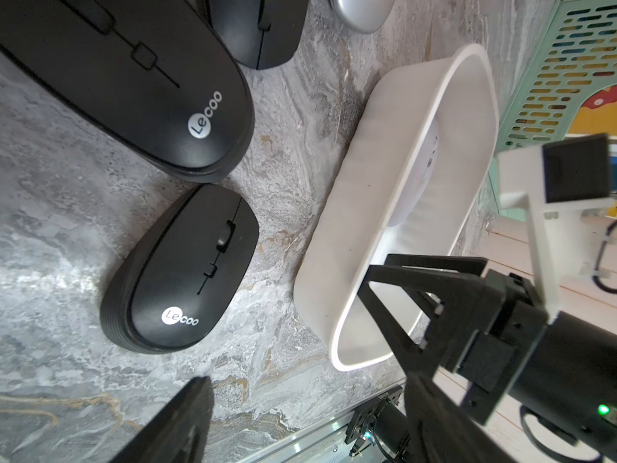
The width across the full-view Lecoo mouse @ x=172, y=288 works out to 5.7 cm.
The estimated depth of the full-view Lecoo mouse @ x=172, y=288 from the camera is 12.8 cm.
